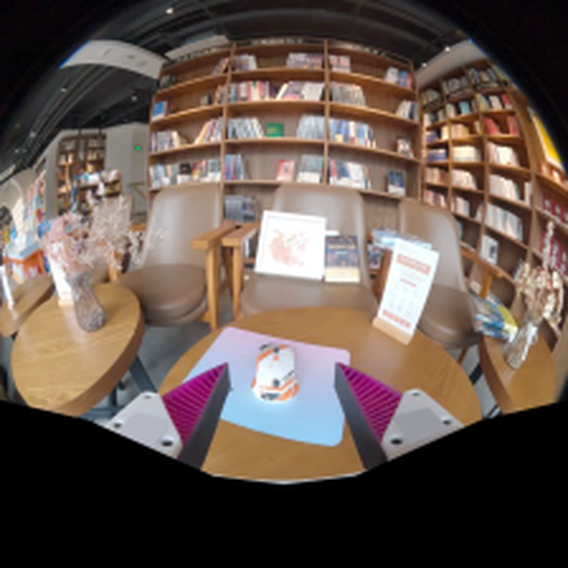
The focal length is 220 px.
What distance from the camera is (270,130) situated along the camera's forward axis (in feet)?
5.496

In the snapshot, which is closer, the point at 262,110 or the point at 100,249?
the point at 100,249

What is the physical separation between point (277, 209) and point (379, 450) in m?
1.025

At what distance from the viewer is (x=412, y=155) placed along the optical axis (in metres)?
1.509

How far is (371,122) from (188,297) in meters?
2.140

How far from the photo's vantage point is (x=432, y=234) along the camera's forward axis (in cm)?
94.4

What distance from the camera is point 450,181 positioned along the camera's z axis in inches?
83.30

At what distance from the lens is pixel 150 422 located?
7.0cm

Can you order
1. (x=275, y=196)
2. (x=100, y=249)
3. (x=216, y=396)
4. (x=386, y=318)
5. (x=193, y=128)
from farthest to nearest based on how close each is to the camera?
(x=193, y=128)
(x=275, y=196)
(x=386, y=318)
(x=100, y=249)
(x=216, y=396)

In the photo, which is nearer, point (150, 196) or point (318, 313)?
point (318, 313)

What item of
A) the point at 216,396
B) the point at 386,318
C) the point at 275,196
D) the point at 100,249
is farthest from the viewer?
the point at 275,196

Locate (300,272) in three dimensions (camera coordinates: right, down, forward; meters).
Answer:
(0.069, -0.044, 0.934)

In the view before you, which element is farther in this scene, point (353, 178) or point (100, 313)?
point (353, 178)

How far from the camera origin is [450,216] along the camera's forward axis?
3.098 ft

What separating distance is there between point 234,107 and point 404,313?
2.031 metres

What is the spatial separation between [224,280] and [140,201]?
16.961 ft

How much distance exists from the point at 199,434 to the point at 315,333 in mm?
401

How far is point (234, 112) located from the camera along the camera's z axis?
61.90 inches

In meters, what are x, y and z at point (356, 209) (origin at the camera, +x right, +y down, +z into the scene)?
(0.345, -0.353, 0.982)

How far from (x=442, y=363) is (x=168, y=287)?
36.44 inches

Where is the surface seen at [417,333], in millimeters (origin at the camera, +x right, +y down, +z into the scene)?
(324, 123, 460)

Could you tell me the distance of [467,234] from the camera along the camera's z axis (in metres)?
2.127

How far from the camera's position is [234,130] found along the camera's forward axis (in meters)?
1.534
